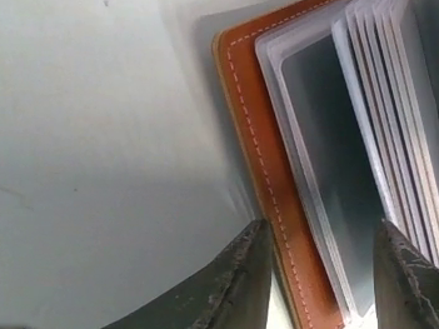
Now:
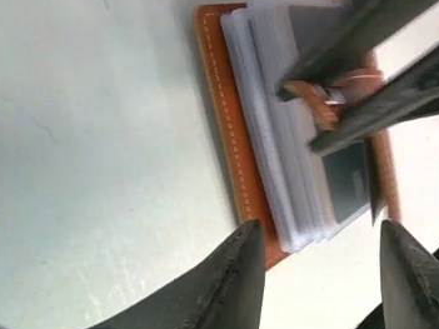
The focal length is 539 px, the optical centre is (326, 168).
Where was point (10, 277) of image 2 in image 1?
out of view
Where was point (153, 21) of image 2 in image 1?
[172, 20]
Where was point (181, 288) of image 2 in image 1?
on the gripper
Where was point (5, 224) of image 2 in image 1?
out of view
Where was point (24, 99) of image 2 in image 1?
out of view
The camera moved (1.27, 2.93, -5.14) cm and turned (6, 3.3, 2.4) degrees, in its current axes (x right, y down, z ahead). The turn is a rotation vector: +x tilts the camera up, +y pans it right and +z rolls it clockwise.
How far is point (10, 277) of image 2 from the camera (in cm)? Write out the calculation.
In image 1: out of view, so can't triangulate
Depth by eye ~ 14.3 cm
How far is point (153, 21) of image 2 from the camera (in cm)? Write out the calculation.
In image 1: (172, 20)
Lens distortion: small
Corrected for the turn = (172, 20) rotated by (-6, -3.3, -2.4) degrees = (137, 84)
Parallax in y = 84 - 21 = 63 px
Pixels from centre = 84 - 168 = -84 px
Depth = (focal length * move down - pixels from centre * move ahead) / parallax = (539 * 2.93 - (-84) * (-5.14)) / 63 = (1579.27 - 431.76) / 63 = 1147.51 / 63 = 18.2 cm
